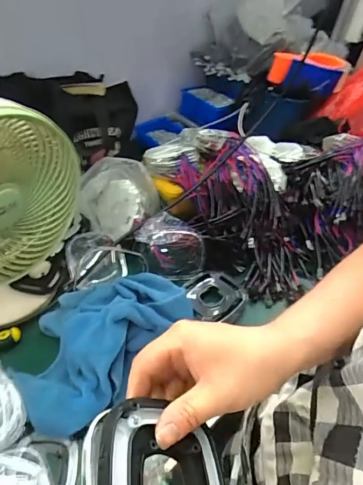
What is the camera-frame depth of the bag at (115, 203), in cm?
71.1
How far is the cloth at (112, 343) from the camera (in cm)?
56.8
